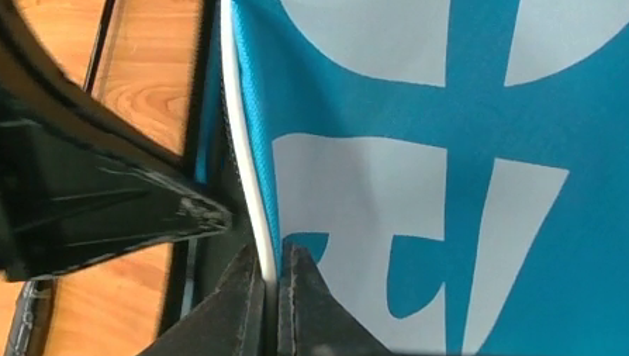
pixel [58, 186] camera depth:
210 mm.
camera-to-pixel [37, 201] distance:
210 mm.
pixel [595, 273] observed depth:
186 mm.
